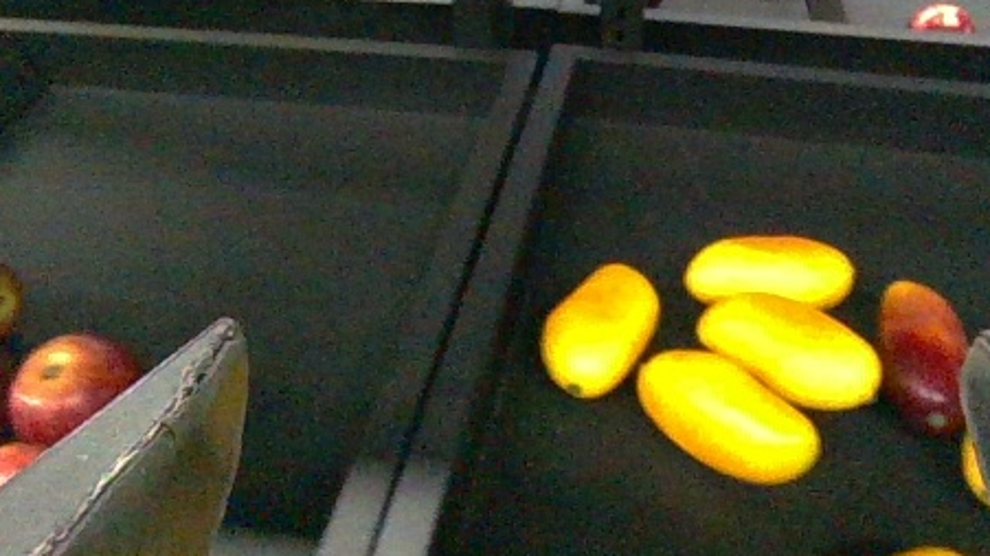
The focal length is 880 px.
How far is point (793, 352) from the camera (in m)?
0.561
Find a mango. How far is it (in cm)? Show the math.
Location: (725, 416)
Opposite edges: (653, 358), (797, 476)
Size in the image = √((797 − 653)² + (476 − 358)²) = 186 px
True size ≈ 10.9 cm
Depth = focal length × true size / size in the image = 880 × 10.9 / 186 = 51.6 cm
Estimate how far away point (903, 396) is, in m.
0.554
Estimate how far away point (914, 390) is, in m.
0.548
